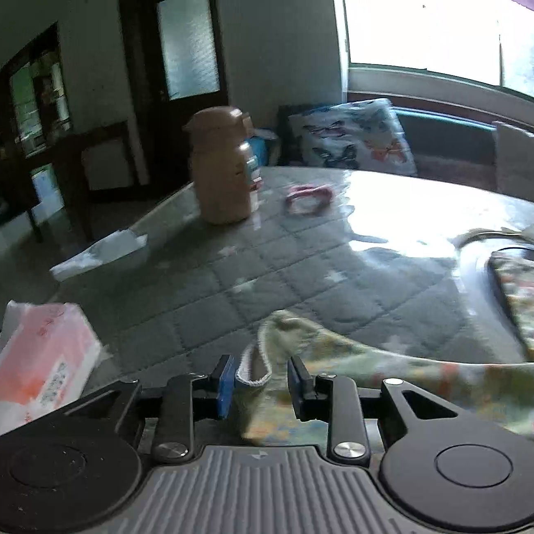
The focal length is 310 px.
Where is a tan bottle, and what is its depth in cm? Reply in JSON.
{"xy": [224, 164], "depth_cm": 36.2}
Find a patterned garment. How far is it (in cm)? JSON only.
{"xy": [403, 370], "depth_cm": 18.7}
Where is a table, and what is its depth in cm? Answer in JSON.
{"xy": [300, 263], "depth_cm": 31.7}
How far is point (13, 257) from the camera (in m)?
2.157
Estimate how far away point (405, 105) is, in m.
1.713
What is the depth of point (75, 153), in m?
2.277
